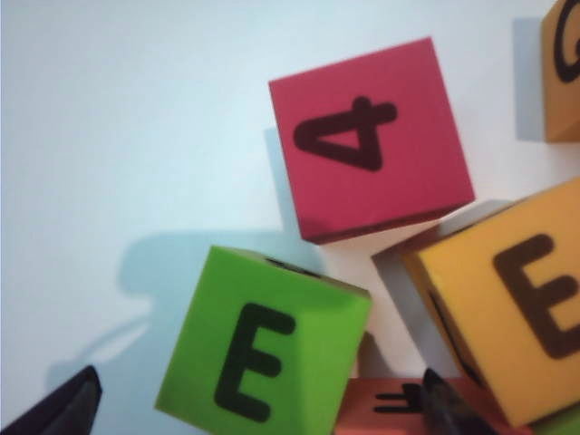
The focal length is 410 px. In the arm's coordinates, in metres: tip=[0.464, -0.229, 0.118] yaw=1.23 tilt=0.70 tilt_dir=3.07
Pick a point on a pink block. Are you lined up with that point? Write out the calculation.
Pink block: at (359, 419)
Going straight down, the gripper lands at: (283, 365)
Offset right in the image ≈ 0.021 m
Offset up in the image ≈ -0.015 m
Image right, in the arm's axes = (cos(yaw), sin(yaw)) = (cos(1.23), sin(1.23)) = (0.334, 0.942)
Image up, in the arm's axes = (-sin(yaw), cos(yaw)) = (-0.942, 0.334)
Move = offset right × image right + offset up × image up = 0.021 × (0.334, 0.942) + (-0.015) × (-0.942, 0.334) = (0.021, 0.015) m
New position = tip + move = (0.464, -0.229) + (0.021, 0.015) = (0.485, -0.214) m
Distance to move = √(0.021² + 0.015²) = 0.026 m
Lined up (within 0.02 m)? 0.026 ≥ 0.02, so no
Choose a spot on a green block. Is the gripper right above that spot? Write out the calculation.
Green block: at (553, 421)
Going straight down, the gripper lands at: (283, 365)
Offset right in the image ≈ 0.071 m
Offset up in the image ≈ -0.011 m
Image right, in the arm's axes = (cos(yaw), sin(yaw)) = (cos(1.23), sin(1.23)) = (0.334, 0.942)
Image up, in the arm's axes = (-sin(yaw), cos(yaw)) = (-0.942, 0.334)
Move = offset right × image right + offset up × image up = 0.071 × (0.334, 0.942) + (-0.011) × (-0.942, 0.334) = (0.034, 0.063) m
New position = tip + move = (0.464, -0.229) + (0.034, 0.063) = (0.498, -0.166) m
Distance to move = √(0.034² + 0.063²) = 0.072 m
Lined up (within 0.02 m)? 0.072 ≥ 0.02, so no
